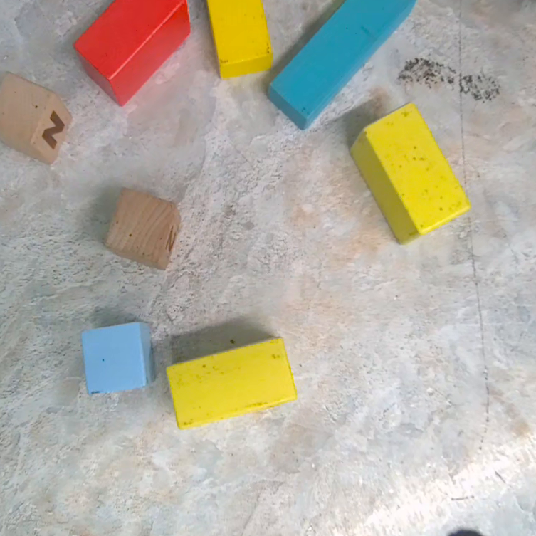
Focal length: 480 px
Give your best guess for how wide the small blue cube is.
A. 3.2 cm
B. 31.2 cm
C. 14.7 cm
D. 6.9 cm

A. 3.2 cm

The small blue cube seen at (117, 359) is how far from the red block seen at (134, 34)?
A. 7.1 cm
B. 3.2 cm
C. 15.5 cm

C. 15.5 cm

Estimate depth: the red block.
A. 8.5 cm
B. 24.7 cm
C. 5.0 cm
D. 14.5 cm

B. 24.7 cm

